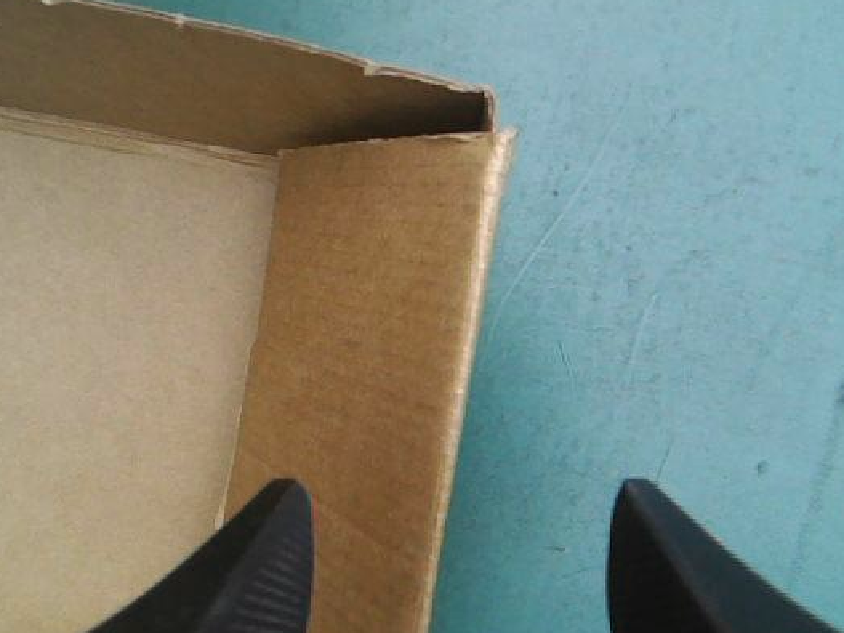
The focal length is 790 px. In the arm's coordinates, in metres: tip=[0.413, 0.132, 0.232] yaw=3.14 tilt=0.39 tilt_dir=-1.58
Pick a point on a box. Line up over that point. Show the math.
Box: pixel (217, 233)
Where the gripper would land: (454, 495)
Offset right in the image ≈ -0.076 m
Offset up in the image ≈ 0.065 m
Image right, in the arm's axes = (cos(yaw), sin(yaw)) = (cos(3.14), sin(3.14)) = (-1.000, 0.002)
Image up, in the arm's axes = (-sin(yaw), cos(yaw)) = (-0.002, -1.000)
Move = offset right × image right + offset up × image up = -0.076 × (-1.000, 0.002) + 0.065 × (-0.002, -1.000) = (0.076, -0.065) m
Target = tip + move = (0.413, 0.132) + (0.076, -0.065) = (0.489, 0.067) m
Length of the move = √(0.076² + (-0.065)²) = 0.100 m
Lined up to begin with (within 0.02 m)? 0.100 ≥ 0.02, so no
